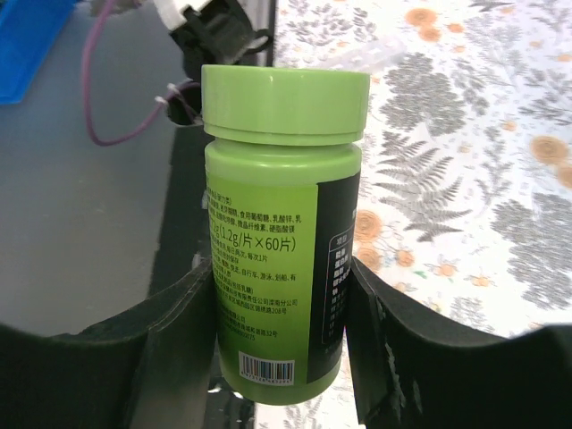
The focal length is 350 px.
- Depth-wise, which is further back, the point at <492, 258> or the point at <74, 88>?
= point at <74, 88>
- which is nearer, the point at <298, 70> or the point at <388, 155>
= point at <298, 70>
- Compute the depth of the point at <164, 273> in camera coordinates. (in centimeters) Number only.
= 40.8
